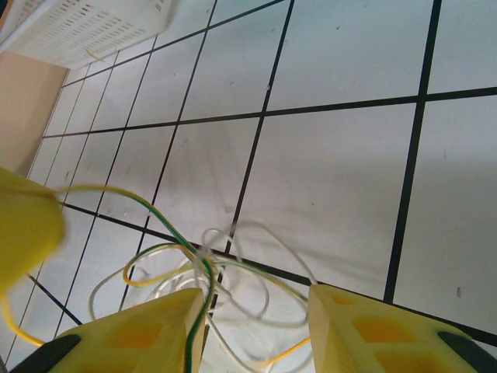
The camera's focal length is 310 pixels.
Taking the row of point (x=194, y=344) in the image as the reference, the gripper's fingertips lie above it.
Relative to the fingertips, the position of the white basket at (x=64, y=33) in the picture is higher.
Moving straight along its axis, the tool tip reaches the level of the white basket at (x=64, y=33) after 34.0 cm.
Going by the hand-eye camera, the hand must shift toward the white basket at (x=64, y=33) up.
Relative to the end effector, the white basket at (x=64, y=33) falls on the left.
